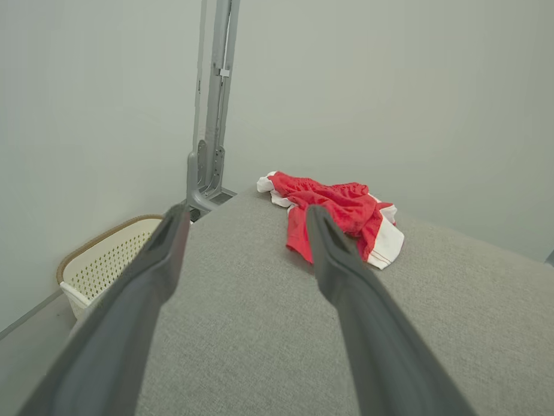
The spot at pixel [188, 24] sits 68.2 cm from the camera.
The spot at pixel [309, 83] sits 82.7 cm from the camera.
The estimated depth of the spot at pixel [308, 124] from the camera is 87.5 cm.
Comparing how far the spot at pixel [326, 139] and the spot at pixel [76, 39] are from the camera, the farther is the spot at pixel [326, 139].
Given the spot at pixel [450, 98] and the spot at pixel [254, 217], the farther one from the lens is the spot at pixel [450, 98].
